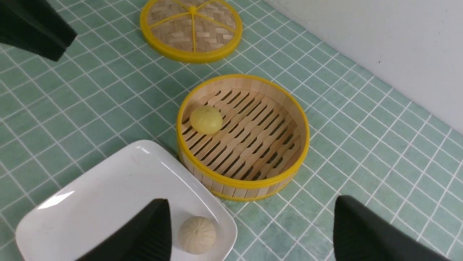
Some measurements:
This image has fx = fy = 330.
the basket seen at [245, 160] distance from viewpoint (cm) ... 55
object width the basket seen at [245, 160] (cm) ... 23
camera-to-lid seen at [192, 28] distance (cm) ... 71
